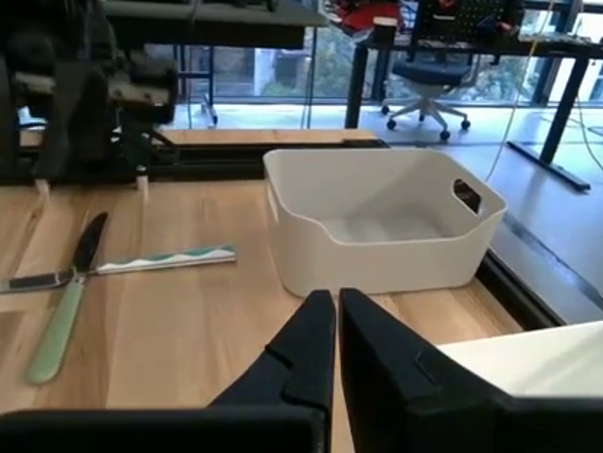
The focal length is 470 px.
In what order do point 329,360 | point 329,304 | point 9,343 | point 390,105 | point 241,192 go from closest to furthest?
point 329,360, point 329,304, point 9,343, point 241,192, point 390,105

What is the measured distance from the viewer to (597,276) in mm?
1959

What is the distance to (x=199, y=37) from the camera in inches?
33.69

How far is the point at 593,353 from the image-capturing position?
277 mm

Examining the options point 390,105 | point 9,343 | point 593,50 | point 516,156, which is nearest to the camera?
point 9,343

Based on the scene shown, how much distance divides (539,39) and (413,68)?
2.901ft

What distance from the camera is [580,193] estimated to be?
272.9 cm

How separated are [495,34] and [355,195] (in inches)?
81.82

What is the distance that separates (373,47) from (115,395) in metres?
2.225

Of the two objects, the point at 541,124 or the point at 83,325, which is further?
the point at 541,124

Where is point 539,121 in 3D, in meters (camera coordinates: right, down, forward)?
(1.870, -0.826, 3.742)

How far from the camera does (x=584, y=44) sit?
8.105 feet

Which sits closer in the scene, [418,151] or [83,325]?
[83,325]

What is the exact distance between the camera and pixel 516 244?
2118 mm

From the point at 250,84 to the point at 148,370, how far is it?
3.303m

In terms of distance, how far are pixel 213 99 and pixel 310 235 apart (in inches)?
128.52

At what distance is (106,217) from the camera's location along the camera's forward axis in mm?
484

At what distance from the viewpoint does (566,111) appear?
117.34 inches

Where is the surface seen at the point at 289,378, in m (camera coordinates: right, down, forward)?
(-0.002, 0.021, 0.065)

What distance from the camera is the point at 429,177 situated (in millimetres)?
501

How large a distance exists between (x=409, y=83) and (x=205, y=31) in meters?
2.781

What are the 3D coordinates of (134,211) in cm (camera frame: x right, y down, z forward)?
(-18.0, -1.6, 50.1)
